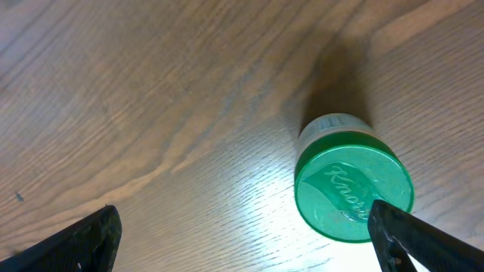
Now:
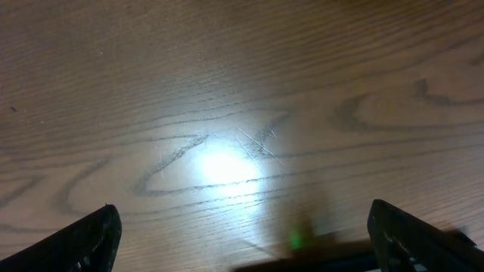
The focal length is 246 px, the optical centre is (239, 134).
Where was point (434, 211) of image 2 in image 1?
out of view
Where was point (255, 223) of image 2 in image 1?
out of view
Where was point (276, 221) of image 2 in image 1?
out of view
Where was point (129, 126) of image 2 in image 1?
out of view
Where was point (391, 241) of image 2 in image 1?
on the gripper
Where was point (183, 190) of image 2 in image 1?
out of view
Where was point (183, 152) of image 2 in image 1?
out of view
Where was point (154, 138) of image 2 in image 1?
out of view
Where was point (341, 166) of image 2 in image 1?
out of view
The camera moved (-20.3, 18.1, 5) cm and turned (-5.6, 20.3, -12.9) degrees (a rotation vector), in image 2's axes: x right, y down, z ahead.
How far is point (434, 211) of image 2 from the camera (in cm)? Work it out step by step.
Match in image 1: out of view, so can't triangulate
Depth by eye ~ 29.0 cm
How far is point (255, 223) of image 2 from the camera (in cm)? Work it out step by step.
Match in image 1: out of view, so can't triangulate
Depth by eye ~ 29.4 cm
